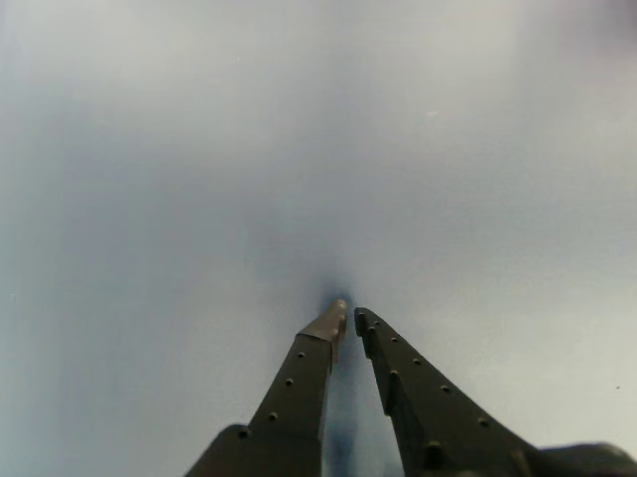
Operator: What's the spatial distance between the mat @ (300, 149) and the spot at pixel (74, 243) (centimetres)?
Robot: ~13.5 cm
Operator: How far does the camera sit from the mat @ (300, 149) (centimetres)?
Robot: ~13.2 cm
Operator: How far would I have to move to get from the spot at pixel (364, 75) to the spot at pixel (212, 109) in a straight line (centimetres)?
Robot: ~8.7 cm
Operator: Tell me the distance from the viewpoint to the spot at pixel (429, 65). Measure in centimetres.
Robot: ~13.4 cm
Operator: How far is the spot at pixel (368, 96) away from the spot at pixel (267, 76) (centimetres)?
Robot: ~5.8 cm
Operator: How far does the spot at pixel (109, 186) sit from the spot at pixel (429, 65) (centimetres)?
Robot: ~18.9 cm
